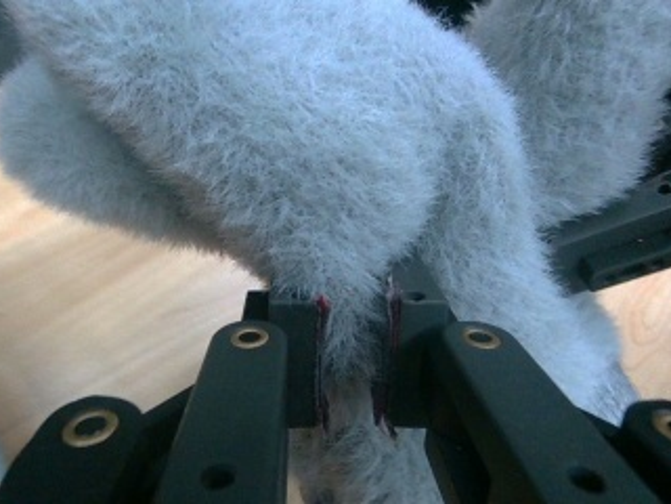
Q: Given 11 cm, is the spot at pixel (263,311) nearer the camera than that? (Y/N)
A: Y
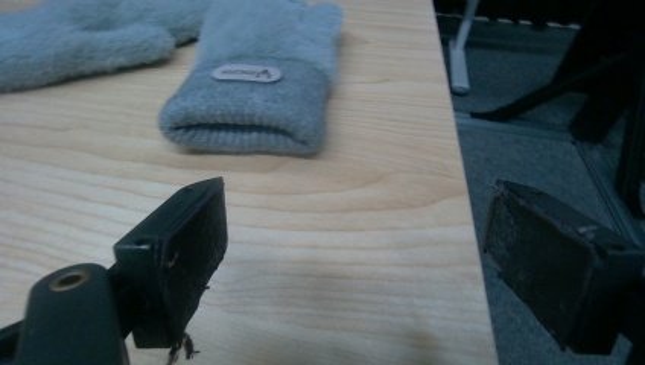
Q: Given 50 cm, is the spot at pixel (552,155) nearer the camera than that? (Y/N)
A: N
